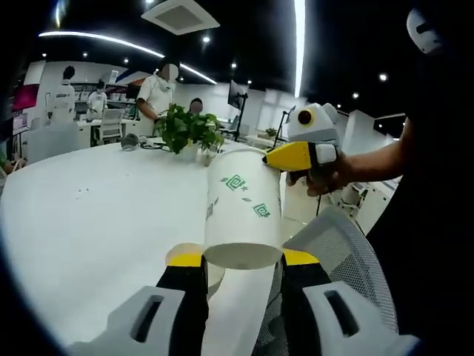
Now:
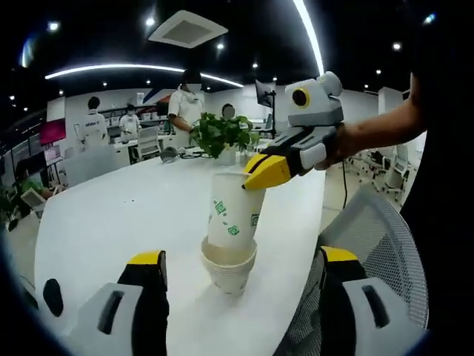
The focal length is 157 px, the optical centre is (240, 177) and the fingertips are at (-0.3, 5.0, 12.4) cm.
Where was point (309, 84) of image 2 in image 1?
[315, 108]
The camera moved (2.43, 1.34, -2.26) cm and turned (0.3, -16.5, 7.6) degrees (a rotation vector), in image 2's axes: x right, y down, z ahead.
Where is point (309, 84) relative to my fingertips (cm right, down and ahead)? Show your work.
In image 1: (315, 108)
Lens distortion: too large to triangulate
Depth ≈ 16.2 cm
Right of the camera ≈ 8.8 cm
Down from the camera ≈ -11.9 cm
Offset = (right, down, depth) - fingertips = (8.8, -11.9, 16.2) - (-0.3, 5.0, 12.4) = (9.1, -16.9, 3.8) cm
Between the fingers? no
